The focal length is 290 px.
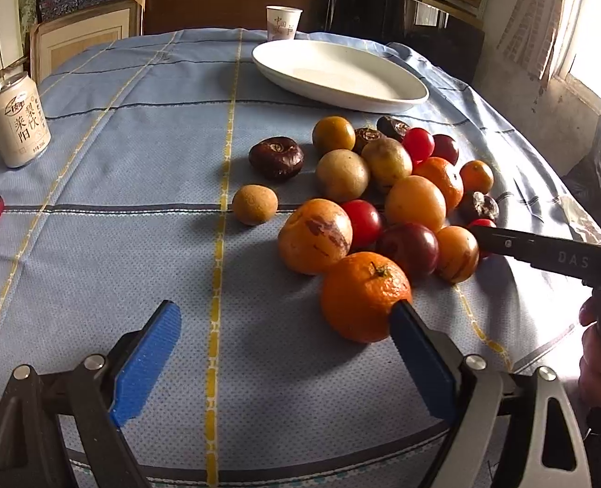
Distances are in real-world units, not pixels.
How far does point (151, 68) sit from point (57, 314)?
1.302 ft

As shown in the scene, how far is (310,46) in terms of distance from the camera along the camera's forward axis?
16.10 inches

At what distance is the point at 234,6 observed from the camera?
0.941 m

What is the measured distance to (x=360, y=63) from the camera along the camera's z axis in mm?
421

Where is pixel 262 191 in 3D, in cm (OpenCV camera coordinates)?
(-2.3, -3.2, 17.5)

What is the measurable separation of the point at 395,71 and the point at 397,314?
0.444 metres

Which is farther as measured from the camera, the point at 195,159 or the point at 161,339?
the point at 195,159

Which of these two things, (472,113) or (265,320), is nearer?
(265,320)

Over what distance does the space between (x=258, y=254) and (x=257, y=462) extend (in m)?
0.117

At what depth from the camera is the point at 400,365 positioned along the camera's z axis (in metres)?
0.133

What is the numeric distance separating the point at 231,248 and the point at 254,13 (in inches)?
53.06

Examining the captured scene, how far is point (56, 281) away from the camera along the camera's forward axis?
131mm

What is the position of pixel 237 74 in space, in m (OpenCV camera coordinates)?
(-0.087, -0.237, 0.344)

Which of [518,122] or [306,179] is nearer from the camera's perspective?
[306,179]

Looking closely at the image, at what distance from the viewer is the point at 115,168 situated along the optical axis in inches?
7.81

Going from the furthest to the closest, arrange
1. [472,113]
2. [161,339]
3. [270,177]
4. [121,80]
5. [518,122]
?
[518,122], [472,113], [121,80], [270,177], [161,339]

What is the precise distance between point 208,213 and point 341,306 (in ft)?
0.367

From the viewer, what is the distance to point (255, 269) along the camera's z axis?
16.5 centimetres

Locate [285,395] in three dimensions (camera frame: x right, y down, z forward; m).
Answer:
(-0.006, 0.069, 0.118)

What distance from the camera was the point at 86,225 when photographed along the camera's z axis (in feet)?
0.528

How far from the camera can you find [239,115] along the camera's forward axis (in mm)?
268

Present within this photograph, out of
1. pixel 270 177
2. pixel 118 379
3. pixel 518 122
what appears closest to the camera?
pixel 118 379

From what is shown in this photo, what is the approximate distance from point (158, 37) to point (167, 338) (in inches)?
26.92
